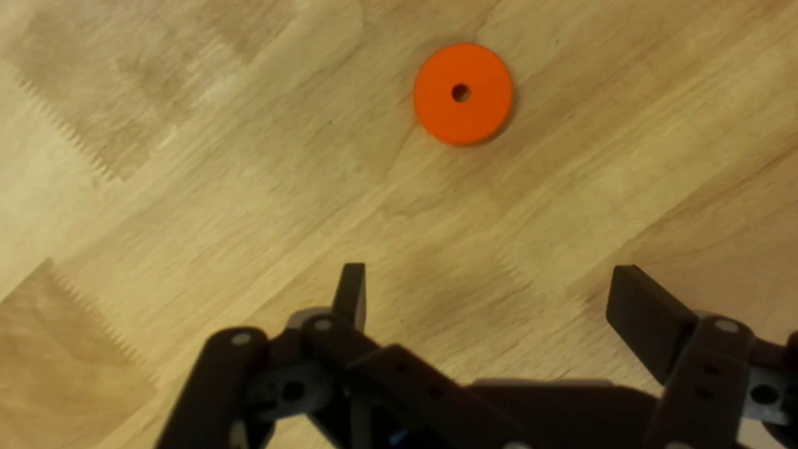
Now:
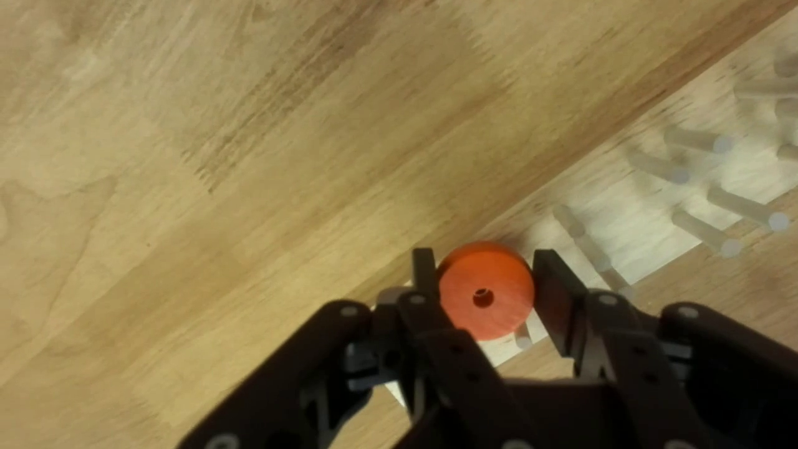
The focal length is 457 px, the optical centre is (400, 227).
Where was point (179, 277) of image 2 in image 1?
[592, 85]
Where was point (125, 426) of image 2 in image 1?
[477, 311]
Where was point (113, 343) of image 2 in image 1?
[481, 190]
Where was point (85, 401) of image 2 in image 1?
[424, 279]
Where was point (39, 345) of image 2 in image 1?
[372, 203]
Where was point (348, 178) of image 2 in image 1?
out of view
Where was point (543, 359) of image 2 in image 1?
out of view
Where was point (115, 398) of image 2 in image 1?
[469, 270]
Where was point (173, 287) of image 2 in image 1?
[581, 101]
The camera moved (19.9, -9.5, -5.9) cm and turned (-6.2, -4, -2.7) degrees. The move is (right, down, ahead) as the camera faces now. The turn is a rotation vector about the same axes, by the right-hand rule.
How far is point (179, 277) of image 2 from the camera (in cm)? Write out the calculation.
Same point in image 1: (592, 85)
Lens distortion: small
Without the rotation = (592, 85) rotated by (6.2, 4, 2.7) degrees = (648, 34)
Shift in x = 648 - 179 = 469 px
Pixels from centre = 648 - 400 = 248 px
Depth = (focal length * move right - pixels from centre * move ahead) / shift = (457 * 19.9 - 248 * (-5.9)) / 469 = (9094.3 - (-1463.2)) / 469 = 10557.5 / 469 = 22.5 cm
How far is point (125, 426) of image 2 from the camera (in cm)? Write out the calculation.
Same point in image 1: (477, 311)
Lens distortion: small
Without the rotation = (477, 311) rotated by (6.2, 4, 2.7) degrees = (506, 266)
Shift in x = 506 - 125 = 381 px
Pixels from centre = 506 - 400 = 106 px
Depth = (focal length * move right - pixels from centre * move ahead) / shift = (457 * 19.9 - 106 * (-5.9)) / 381 = (9094.3 - (-625.4)) / 381 = 9719.7 / 381 = 25.5 cm
